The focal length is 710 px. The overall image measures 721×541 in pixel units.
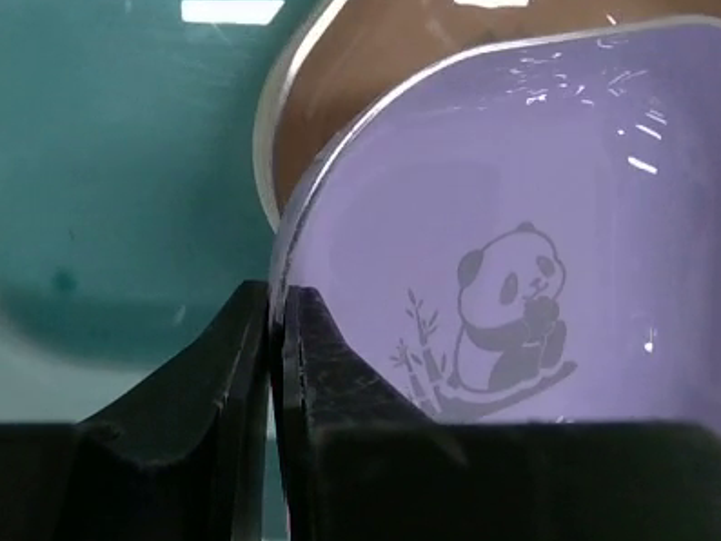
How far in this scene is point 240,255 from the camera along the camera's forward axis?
24.0 cm

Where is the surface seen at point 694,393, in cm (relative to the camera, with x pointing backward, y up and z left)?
(-19.0, -3.1, -8.5)

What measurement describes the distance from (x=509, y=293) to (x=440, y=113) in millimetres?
45

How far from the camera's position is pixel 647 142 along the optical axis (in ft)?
0.549

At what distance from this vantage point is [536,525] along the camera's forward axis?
0.032 meters

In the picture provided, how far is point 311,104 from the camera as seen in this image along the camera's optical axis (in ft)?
0.663

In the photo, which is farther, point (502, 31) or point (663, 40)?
point (502, 31)

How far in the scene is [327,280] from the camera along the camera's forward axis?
153mm

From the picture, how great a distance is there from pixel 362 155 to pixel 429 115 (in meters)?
0.017

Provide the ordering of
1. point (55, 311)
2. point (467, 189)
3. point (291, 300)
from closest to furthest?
point (291, 300), point (467, 189), point (55, 311)

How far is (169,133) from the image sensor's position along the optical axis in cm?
22.5

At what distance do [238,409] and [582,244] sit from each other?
0.354ft

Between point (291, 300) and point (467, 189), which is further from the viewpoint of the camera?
point (467, 189)

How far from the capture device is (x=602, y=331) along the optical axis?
0.177 meters

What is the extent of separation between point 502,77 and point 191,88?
0.113m

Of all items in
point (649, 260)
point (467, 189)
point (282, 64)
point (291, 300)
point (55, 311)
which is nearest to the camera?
point (291, 300)

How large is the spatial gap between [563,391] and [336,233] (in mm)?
72

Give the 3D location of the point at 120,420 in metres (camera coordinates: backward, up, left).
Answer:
(-0.077, -0.016, 0.026)

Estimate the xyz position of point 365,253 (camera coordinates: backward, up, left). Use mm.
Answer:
(-153, 4, -1)

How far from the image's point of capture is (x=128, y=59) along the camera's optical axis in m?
0.216

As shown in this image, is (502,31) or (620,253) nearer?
(620,253)

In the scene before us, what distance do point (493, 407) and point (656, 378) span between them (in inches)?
1.75

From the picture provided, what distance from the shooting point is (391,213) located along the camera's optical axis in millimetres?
152
